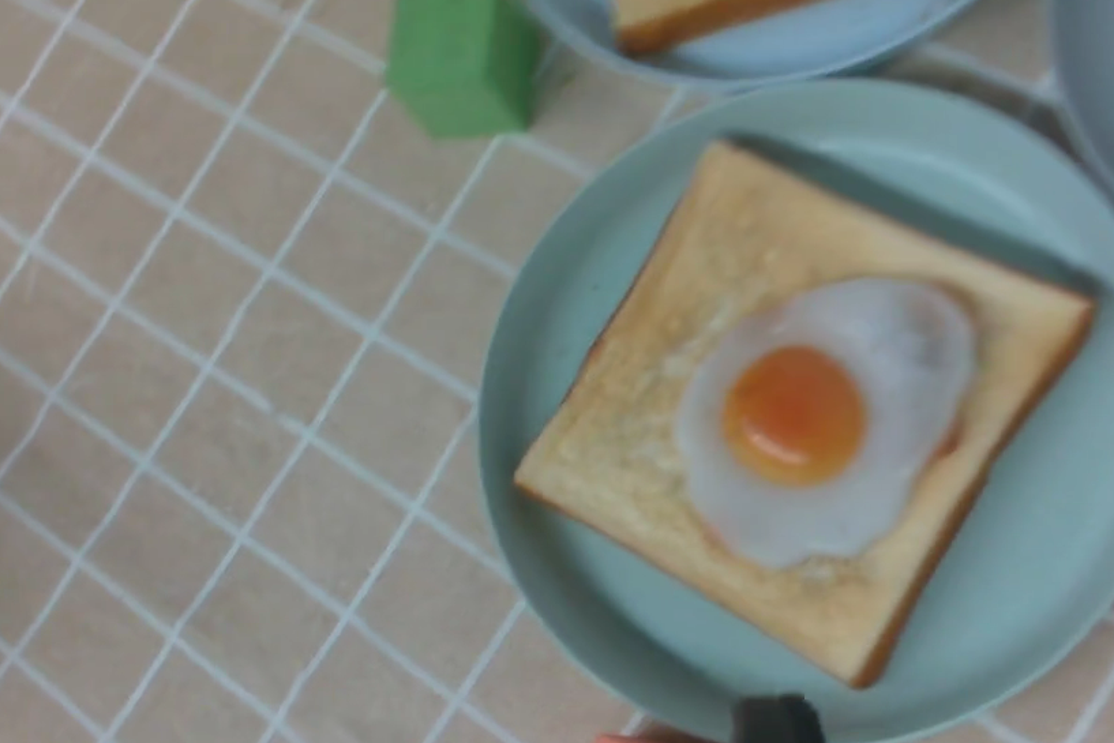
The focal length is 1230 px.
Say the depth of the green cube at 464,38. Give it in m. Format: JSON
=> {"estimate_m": 0.368}
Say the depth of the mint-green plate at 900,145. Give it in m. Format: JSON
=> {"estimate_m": 0.348}
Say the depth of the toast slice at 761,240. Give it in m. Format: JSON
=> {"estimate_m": 0.328}
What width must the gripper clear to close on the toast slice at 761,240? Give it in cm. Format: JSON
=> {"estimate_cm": 10.7}
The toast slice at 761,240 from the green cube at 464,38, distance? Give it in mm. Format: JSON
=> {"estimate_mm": 114}
